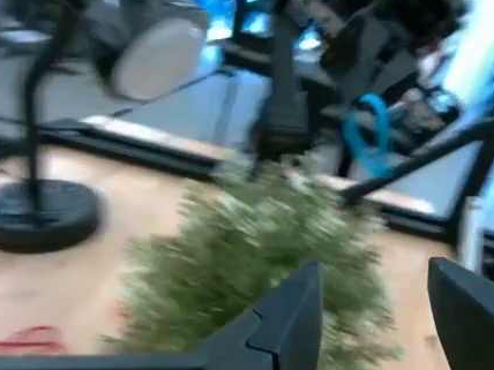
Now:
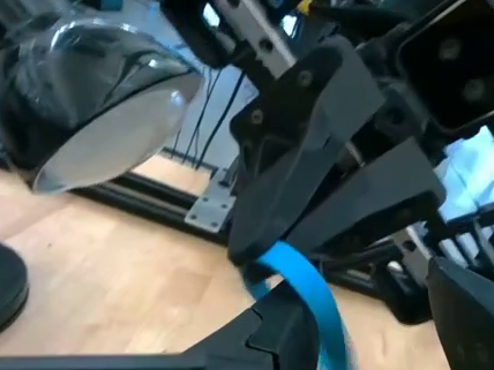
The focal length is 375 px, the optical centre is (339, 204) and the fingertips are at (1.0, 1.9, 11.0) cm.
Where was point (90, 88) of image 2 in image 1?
[139, 22]
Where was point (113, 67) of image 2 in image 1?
[153, 9]
